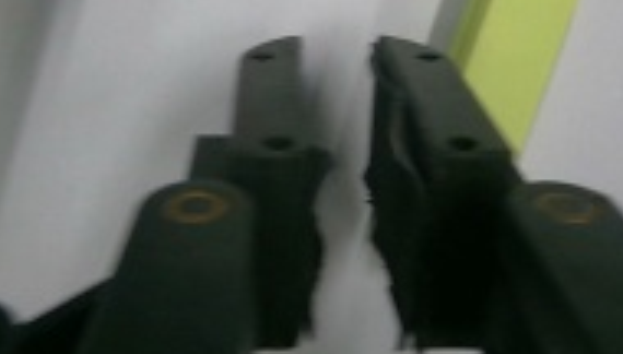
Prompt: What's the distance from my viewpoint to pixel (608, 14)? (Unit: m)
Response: It's roughly 0.121 metres from the lens.

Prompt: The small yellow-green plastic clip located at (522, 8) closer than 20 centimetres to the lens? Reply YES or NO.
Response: YES

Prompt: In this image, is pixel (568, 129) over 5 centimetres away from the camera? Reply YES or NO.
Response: YES

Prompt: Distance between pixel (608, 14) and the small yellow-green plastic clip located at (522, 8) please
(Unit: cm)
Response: I get 2.2 centimetres.

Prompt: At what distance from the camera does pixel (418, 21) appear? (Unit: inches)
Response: 4.5 inches, roughly.

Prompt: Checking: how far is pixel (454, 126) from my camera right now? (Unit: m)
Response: It's roughly 0.081 metres from the lens.

